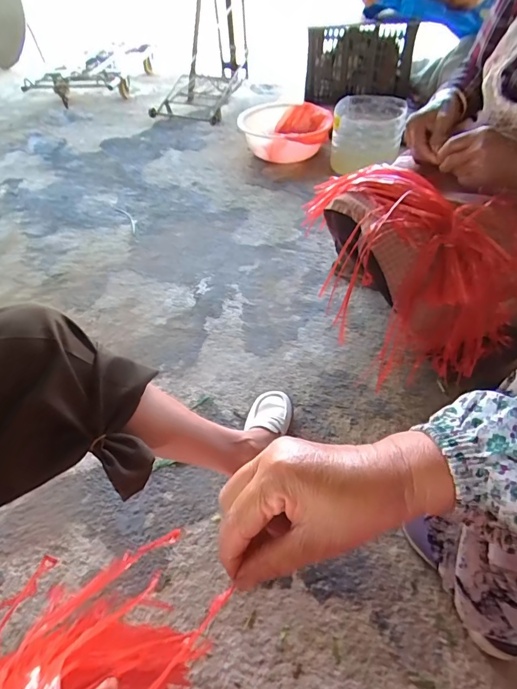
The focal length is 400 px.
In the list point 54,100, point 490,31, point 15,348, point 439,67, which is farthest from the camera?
point 54,100

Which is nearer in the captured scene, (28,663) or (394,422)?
(28,663)

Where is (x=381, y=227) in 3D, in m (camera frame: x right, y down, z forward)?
(0.186, -0.176, 0.600)

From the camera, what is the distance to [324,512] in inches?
8.92

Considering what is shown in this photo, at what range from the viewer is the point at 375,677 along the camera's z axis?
533 millimetres

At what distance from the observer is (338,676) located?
537 millimetres

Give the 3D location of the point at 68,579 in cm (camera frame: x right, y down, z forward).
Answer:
(-30.1, 37.2, 62.7)

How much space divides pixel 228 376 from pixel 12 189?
1185 mm

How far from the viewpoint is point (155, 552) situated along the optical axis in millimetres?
640

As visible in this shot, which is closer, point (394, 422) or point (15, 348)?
point (15, 348)

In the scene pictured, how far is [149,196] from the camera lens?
1378 millimetres

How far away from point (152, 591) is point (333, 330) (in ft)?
2.075

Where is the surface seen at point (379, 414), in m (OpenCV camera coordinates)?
(0.241, 0.140, 0.791)

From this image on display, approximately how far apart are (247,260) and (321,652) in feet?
2.967

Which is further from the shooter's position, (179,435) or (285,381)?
(285,381)

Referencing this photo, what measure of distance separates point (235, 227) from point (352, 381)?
2.148 ft

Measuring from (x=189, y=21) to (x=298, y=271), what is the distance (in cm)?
177.9

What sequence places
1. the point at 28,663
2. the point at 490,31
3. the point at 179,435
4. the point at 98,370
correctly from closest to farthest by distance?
the point at 28,663
the point at 98,370
the point at 179,435
the point at 490,31

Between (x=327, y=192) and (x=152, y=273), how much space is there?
572mm

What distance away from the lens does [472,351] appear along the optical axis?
694 mm

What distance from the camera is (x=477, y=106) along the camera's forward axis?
70.9cm

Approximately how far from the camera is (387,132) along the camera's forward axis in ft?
4.268

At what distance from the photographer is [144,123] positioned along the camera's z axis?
1.821m
